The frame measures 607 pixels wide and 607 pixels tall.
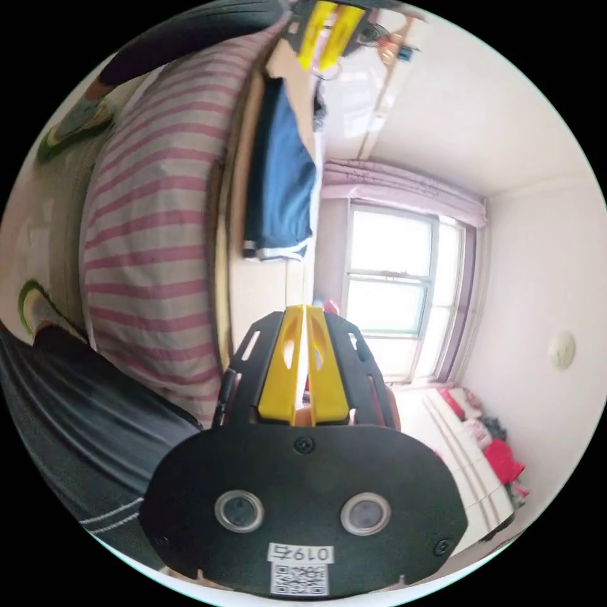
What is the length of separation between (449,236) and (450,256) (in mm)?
431

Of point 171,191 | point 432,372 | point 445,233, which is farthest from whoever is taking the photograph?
point 432,372

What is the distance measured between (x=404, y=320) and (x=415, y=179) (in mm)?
2935

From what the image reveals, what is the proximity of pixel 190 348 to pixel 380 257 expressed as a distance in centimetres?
372.3

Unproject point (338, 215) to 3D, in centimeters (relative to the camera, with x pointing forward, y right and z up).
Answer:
(295.1, 64.9, 168.1)

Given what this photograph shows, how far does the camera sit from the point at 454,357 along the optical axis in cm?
311.5

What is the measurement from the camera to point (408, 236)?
3141 millimetres

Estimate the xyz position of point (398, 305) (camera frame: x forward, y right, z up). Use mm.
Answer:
(3590, 2088, 48)

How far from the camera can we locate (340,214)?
294.3 cm

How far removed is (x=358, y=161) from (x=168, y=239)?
348.3cm

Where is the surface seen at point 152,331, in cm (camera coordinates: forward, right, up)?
(23.3, -25.3, -3.9)

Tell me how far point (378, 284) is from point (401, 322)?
1084 mm

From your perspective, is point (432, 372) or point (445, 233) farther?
point (432, 372)

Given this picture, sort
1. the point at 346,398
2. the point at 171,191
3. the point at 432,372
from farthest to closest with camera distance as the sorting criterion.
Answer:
the point at 432,372, the point at 171,191, the point at 346,398

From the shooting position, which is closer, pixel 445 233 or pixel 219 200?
pixel 219 200

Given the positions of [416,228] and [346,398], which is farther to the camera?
[416,228]

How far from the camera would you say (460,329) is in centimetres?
305.3

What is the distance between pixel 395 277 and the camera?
3.400 metres

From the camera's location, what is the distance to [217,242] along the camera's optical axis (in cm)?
22.6

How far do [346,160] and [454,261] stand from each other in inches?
121.74

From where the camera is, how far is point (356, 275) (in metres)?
3.484

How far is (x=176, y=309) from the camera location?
23.8cm

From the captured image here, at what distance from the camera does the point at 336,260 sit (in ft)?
10.522
